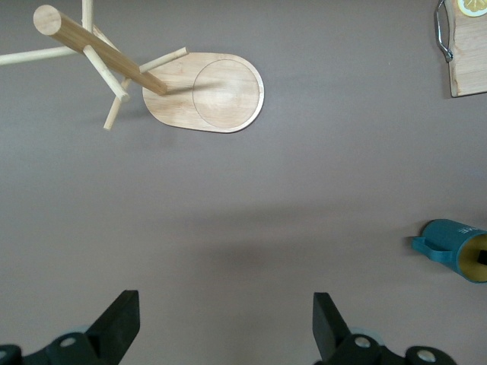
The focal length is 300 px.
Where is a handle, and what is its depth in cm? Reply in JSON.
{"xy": [437, 255], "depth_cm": 45.6}
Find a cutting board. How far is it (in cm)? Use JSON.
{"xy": [467, 30], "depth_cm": 47.5}
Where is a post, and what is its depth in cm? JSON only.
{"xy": [51, 22], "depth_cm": 24.5}
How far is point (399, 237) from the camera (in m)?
0.541
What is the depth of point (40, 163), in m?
0.561
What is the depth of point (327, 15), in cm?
50.0
